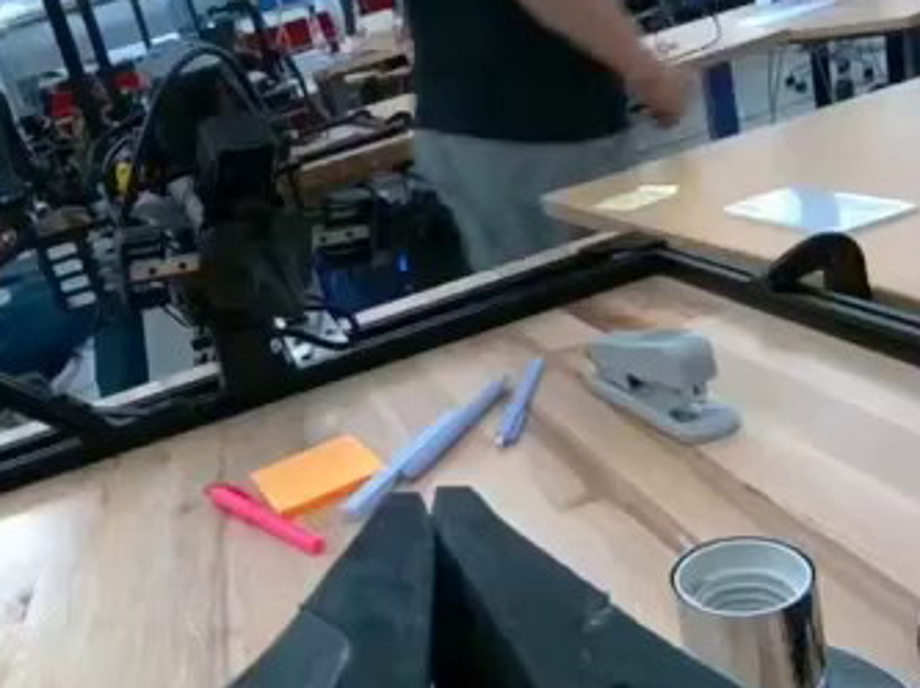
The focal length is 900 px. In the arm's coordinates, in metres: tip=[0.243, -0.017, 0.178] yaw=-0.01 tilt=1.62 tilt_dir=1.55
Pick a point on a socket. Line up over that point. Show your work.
Socket: at (744, 606)
Spot straight below the gripper: below the picture
Offset right in the picture ≈ 0.078 m
Offset up in the picture ≈ 0.133 m
Picture right, in the arm's axes = (cos(yaw), sin(yaw)) = (cos(-0.01), sin(-0.01)) = (1.000, -0.010)
Picture up, in the arm's axes = (-sin(yaw), cos(yaw)) = (0.010, 1.000)
Move = offset right · picture right + offset up · picture up = 0.078 · (1.000, -0.010) + 0.133 · (0.010, 1.000) = (0.079, 0.132) m
Goal = tip + move = (0.243, -0.017) + (0.079, 0.132) = (0.322, 0.115) m
Length of the move = √(0.079² + 0.132²) = 0.154 m
Lined up before moving (within 0.02 m)? 0.154 ≥ 0.02, so no
